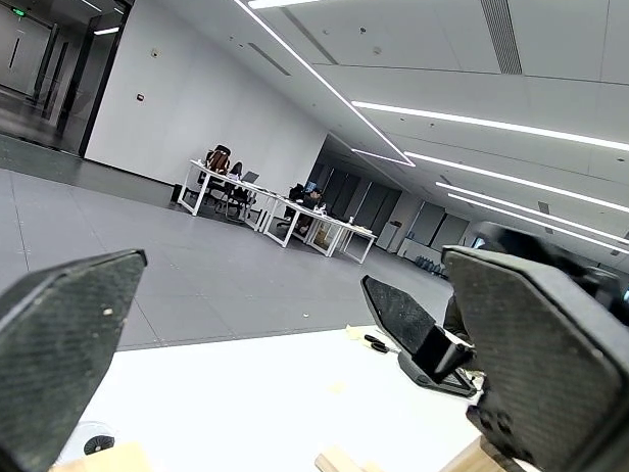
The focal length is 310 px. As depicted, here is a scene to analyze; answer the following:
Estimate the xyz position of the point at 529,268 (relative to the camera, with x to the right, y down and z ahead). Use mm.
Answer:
(45, 7, 65)

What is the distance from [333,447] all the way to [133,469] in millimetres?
239

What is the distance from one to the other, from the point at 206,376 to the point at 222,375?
0.025 m

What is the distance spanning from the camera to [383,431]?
0.495 metres

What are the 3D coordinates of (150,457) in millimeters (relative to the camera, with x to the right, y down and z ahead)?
(-163, 221, 299)

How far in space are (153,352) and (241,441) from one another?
18.1 centimetres

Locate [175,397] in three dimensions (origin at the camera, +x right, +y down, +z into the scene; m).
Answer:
(-0.175, 0.204, 0.381)

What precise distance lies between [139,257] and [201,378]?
1.344ft

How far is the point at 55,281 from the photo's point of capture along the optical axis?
58 millimetres

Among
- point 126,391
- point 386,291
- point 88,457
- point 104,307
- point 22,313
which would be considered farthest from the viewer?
point 126,391

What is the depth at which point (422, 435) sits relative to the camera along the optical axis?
532 mm

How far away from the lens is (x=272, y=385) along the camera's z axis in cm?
48.2

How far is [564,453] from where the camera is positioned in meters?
0.051

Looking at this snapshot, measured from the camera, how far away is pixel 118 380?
0.369 metres

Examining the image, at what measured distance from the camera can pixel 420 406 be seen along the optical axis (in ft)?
2.070

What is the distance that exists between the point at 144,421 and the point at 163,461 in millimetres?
53

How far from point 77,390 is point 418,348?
0.552 ft

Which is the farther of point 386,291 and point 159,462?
point 159,462

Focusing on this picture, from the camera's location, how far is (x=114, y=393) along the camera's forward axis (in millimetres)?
349

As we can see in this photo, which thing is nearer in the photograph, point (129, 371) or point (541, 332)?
point (541, 332)

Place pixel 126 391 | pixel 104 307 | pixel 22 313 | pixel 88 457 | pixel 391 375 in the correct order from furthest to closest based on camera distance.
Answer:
pixel 391 375 → pixel 126 391 → pixel 88 457 → pixel 104 307 → pixel 22 313

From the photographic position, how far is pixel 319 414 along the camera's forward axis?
46.9 centimetres

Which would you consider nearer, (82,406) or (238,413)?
(82,406)
